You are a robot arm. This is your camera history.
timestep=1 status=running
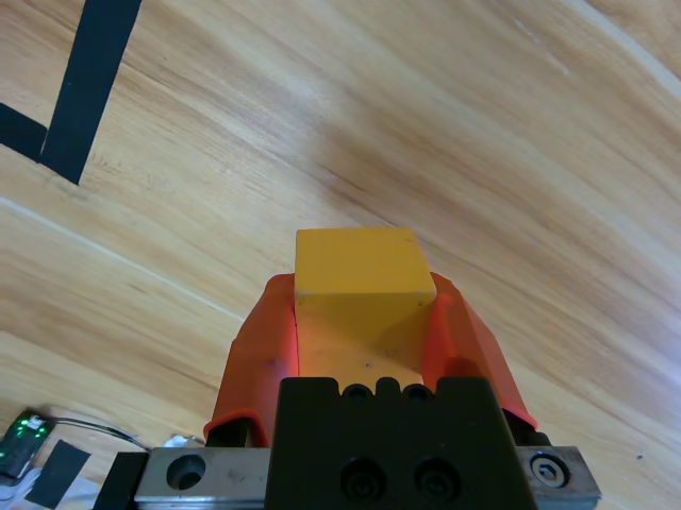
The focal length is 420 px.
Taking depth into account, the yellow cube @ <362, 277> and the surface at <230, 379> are 4.6 centimetres apart.
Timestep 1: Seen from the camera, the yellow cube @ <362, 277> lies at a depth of 12.2 centimetres.
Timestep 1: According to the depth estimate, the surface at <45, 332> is 25.5 centimetres from the camera.
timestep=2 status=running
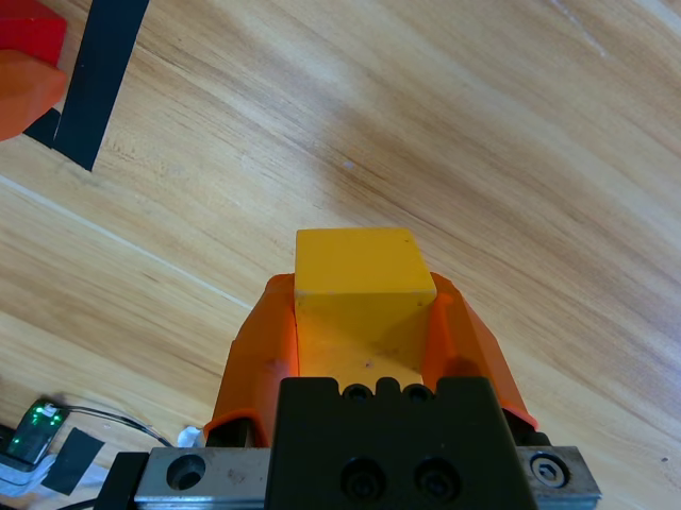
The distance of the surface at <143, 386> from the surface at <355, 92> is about 23.0 centimetres.
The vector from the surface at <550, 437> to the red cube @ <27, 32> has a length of 35.2 centimetres.
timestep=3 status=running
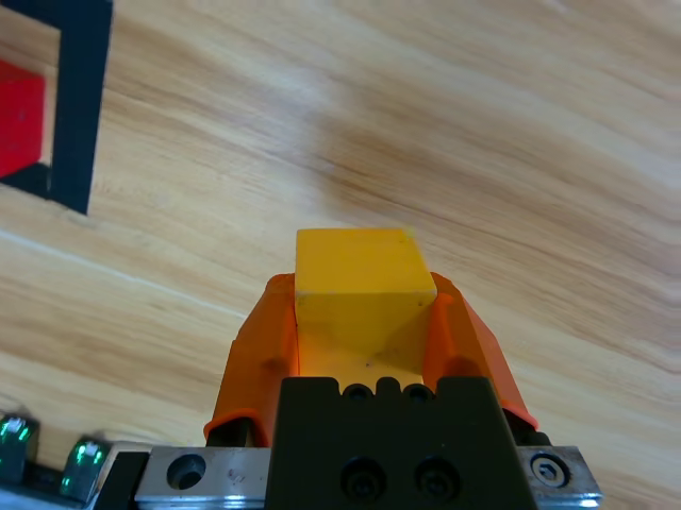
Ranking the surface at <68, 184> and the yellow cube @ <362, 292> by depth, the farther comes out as the surface at <68, 184>.
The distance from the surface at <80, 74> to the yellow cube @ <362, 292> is 16.3 centimetres.
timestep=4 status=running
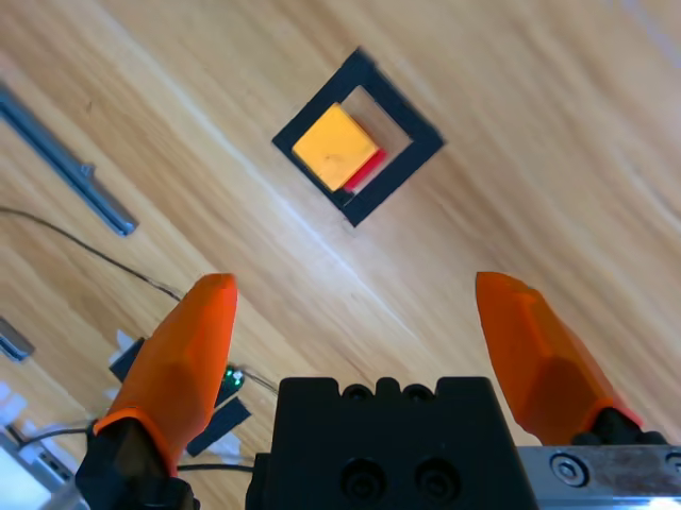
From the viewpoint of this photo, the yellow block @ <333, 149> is 26.8 centimetres away.
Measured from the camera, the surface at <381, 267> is 36.3 centimetres away.
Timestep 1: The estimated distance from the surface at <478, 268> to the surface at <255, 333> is 15.1 centimetres.
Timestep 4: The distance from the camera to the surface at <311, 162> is 27.3 centimetres.
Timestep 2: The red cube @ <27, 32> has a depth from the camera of 15.5 centimetres.
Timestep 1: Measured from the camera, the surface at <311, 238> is 13.6 centimetres away.
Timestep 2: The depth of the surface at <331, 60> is 17.4 centimetres.
